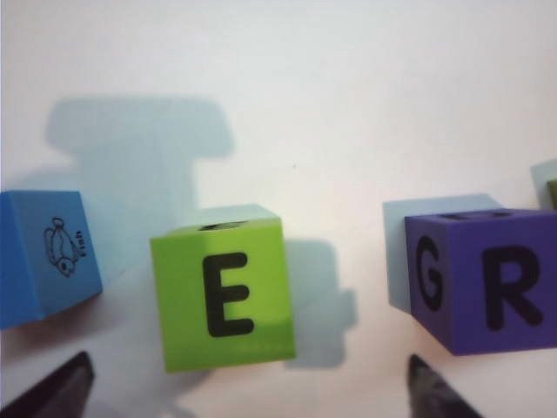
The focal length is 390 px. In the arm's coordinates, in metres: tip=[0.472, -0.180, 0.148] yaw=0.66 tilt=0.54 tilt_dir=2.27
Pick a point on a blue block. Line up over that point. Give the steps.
Blue block: pixel (49, 270)
Going straight down, the gripper lands at: (264, 316)
Gap right in the image ~ -0.085 m
Gap up in the image ~ 0.014 m
Image right, in the arm's axes = (cos(yaw), sin(yaw)) = (cos(0.66), sin(0.66)) = (0.790, 0.613)
Image up, in the arm's axes = (-sin(yaw), cos(yaw)) = (-0.613, 0.790)
Move = gap right * image right + gap up * image up = -0.085 * (0.790, 0.613) + 0.014 * (-0.613, 0.790) = (-0.076, -0.041) m
Target = tip + move = (0.472, -0.180) + (-0.076, -0.041) = (0.396, -0.221) m
Length of the move = sqrt((-0.076)**2 + (-0.041)**2) = 0.086 m
Lined up already (within 0.02 m)? 0.086 >= 0.02, so no
